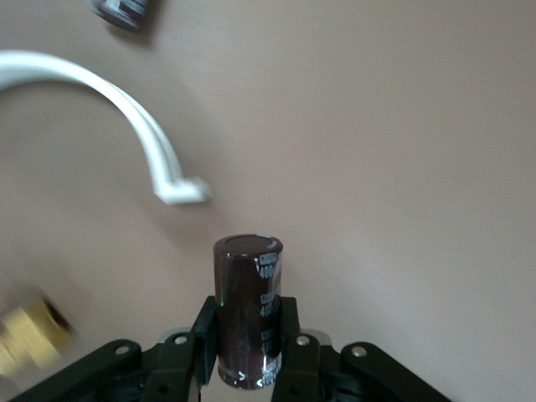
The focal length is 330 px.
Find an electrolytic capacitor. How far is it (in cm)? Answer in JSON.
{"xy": [248, 294], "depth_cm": 12.6}
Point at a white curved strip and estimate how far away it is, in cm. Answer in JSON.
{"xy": [126, 100], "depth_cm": 19.1}
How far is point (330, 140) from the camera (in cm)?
22.6
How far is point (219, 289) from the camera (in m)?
0.133
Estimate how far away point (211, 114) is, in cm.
21.7
